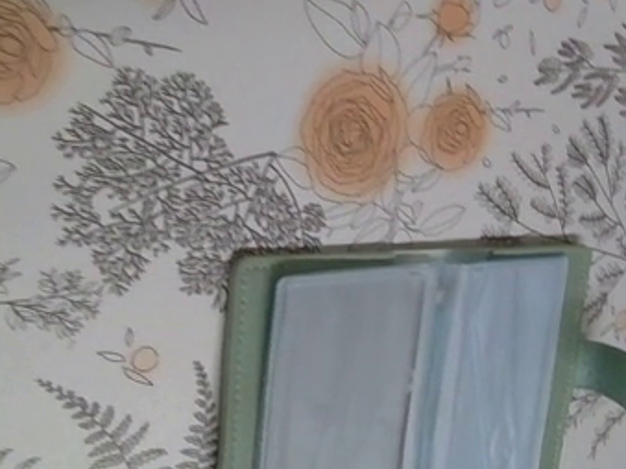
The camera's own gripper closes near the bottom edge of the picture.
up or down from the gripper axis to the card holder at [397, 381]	down
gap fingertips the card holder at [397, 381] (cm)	15
